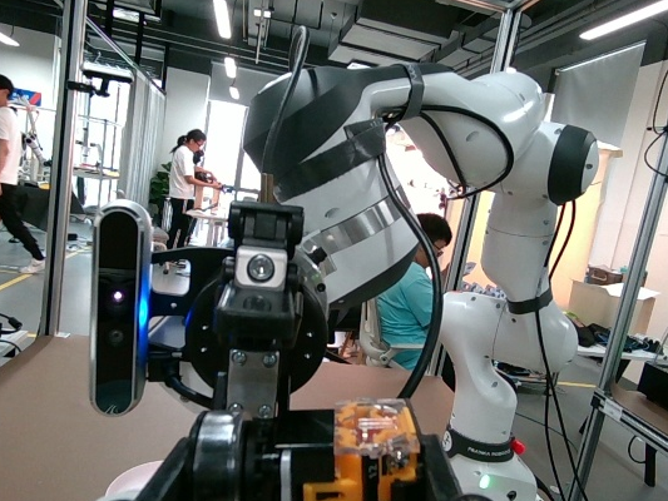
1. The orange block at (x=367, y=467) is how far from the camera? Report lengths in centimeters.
12.5 cm
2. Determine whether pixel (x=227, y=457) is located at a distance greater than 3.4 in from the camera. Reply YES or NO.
YES
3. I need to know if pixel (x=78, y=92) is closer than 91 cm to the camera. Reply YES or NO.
NO
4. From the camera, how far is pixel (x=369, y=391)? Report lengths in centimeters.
137.4 cm
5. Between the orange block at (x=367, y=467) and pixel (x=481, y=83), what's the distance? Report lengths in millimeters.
508 mm
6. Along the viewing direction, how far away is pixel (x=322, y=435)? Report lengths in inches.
5.2 in
